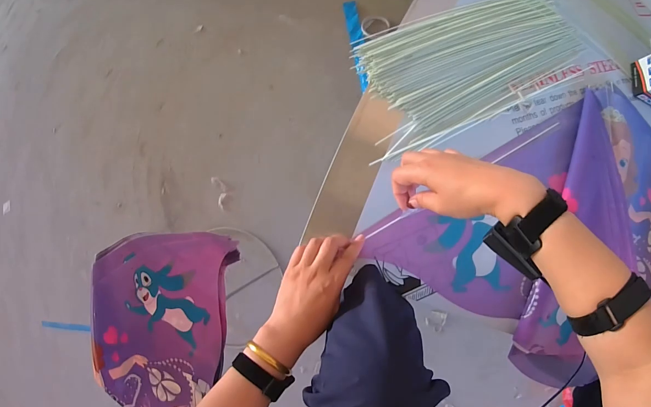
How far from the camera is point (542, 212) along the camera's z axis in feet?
0.793

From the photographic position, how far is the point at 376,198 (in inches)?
17.56

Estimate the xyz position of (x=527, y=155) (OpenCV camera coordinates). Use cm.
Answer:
(29.3, -8.0, 43.4)

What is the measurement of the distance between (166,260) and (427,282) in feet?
1.342

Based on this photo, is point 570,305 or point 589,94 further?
point 589,94

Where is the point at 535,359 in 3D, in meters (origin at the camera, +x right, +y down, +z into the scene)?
(0.315, 0.238, 0.406)

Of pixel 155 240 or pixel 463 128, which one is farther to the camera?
pixel 155 240

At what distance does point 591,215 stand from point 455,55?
1.033ft

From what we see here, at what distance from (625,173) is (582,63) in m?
0.208

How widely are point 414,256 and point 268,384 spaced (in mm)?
253

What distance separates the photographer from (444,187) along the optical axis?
0.308 metres

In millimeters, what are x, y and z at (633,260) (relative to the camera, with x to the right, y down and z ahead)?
(509, 79, 387)

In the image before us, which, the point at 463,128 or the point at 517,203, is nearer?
the point at 517,203

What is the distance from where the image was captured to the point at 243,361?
13.44 inches

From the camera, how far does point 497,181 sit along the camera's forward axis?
0.888 ft

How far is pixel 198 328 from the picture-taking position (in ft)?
1.611

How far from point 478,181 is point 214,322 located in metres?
0.423

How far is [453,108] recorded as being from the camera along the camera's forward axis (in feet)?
1.459

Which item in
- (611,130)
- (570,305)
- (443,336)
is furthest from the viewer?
(443,336)

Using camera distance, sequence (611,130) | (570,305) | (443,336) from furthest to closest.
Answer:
(443,336), (611,130), (570,305)

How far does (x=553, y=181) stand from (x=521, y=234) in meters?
0.252

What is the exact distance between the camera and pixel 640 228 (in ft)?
1.323

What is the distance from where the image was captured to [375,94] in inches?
17.97
